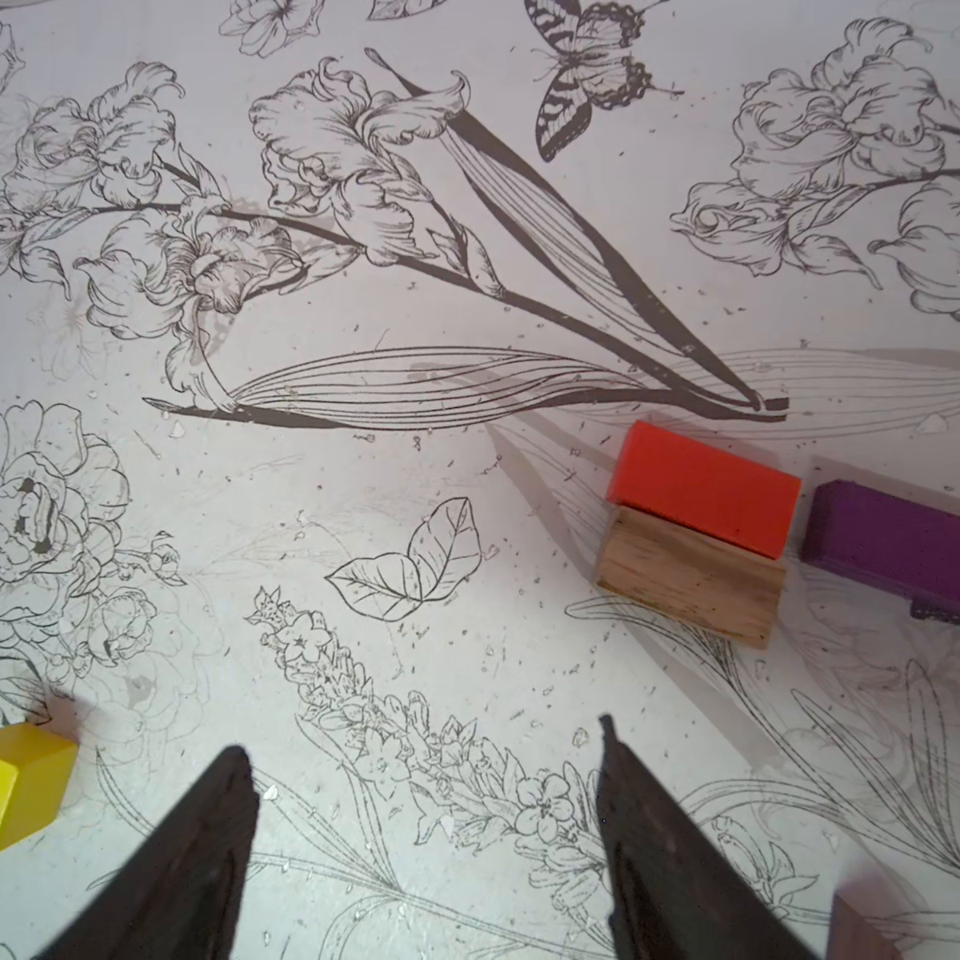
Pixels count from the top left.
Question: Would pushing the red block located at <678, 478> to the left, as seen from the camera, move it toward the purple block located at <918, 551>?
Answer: No

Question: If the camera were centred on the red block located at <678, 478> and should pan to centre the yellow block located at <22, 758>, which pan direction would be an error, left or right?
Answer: Right

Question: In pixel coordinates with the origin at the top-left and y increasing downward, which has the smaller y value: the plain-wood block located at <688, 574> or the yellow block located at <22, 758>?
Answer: The plain-wood block

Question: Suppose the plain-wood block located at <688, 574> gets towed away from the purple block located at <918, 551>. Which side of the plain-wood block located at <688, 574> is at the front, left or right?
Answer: Left

